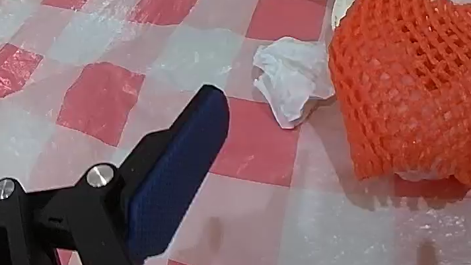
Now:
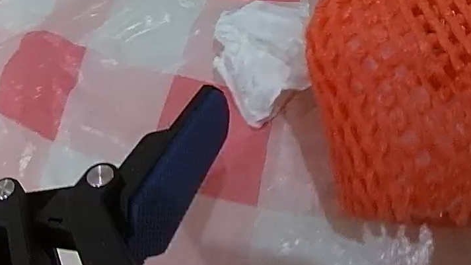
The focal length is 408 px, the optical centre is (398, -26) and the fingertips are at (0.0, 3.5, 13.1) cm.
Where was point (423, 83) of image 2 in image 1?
[411, 74]
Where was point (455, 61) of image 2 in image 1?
[432, 59]
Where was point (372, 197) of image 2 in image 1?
[379, 154]
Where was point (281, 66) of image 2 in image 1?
[308, 82]
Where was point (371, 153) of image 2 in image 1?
[378, 124]
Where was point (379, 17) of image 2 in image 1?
[379, 33]
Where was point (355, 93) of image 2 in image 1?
[365, 83]
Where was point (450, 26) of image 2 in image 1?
[428, 38]
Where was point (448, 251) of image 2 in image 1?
[440, 215]
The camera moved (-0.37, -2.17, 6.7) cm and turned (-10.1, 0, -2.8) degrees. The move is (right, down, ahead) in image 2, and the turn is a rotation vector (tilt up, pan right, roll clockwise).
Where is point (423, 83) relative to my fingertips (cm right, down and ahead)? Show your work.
Same point in image 1: (411, 74)
Lens distortion: small
Corrected for the turn = (411, 74) rotated by (10.1, 0, 2.8) degrees = (408, 1)
Parallax in y = 1 - 83 = -82 px
Pixels from centre = 1 - (-26) = 27 px
Depth = (focal length · move down - pixels from centre · move ahead) / parallax = (408 · (-2.17) - 27 · 6.7) / (-82) = (-885.36 - 180.9) / (-82) = -1066.26 / (-82) = 13.0 cm
Right of the camera = (x - centre x) · depth / focal length = (423 - 398) · 13.0 / 408 = 0.8 cm
Down from the camera = (y - centre y) · depth / focal length = (83 - (-26)) · 13.0 / 408 = 3.5 cm
Offset = (right, down, depth) - fingertips = (0.8, 3.5, 13.0) - (0.0, 3.5, 13.1) = (0.8, 0.0, -0.1) cm
Between the fingers? yes
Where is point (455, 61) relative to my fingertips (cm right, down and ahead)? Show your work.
Same point in image 1: (432, 59)
Lens distortion: small
Corrected for the turn = (432, 59) rotated by (10.1, 0, 2.8) degrees = (429, -13)
Parallax in y = -13 - 61 = -74 px
Pixels from centre = -13 - (-26) = 13 px
Depth = (focal length · move down - pixels from centre · move ahead) / parallax = (408 · (-2.17) - 13 · 6.7) / (-74) = (-885.36 - 87.1) / (-74) = -972.46 / (-74) = 13.1 cm
Right of the camera = (x - centre x) · depth / focal length = (455 - 398) · 13.1 / 408 = 1.8 cm
Down from the camera = (y - centre y) · depth / focal length = (61 - (-26)) · 13.1 / 408 = 2.8 cm
Offset = (right, down, depth) - fingertips = (1.8, 2.8, 13.1) - (0.0, 3.5, 13.1) = (1.8, -0.7, 0.0) cm
Between the fingers? yes
